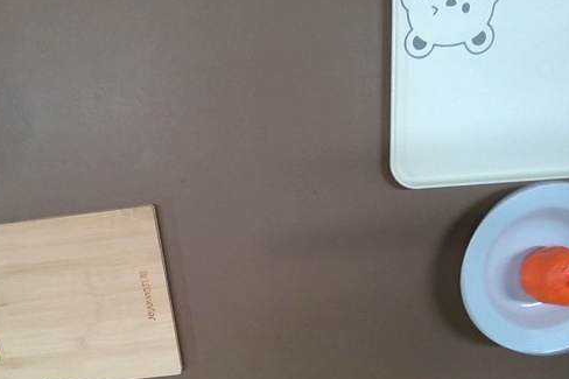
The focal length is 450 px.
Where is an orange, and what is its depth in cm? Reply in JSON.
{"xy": [557, 276], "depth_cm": 53.1}
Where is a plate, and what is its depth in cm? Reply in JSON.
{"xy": [547, 213], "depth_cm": 56.5}
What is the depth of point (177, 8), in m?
0.519
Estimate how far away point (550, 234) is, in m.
0.579
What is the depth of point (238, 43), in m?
0.529
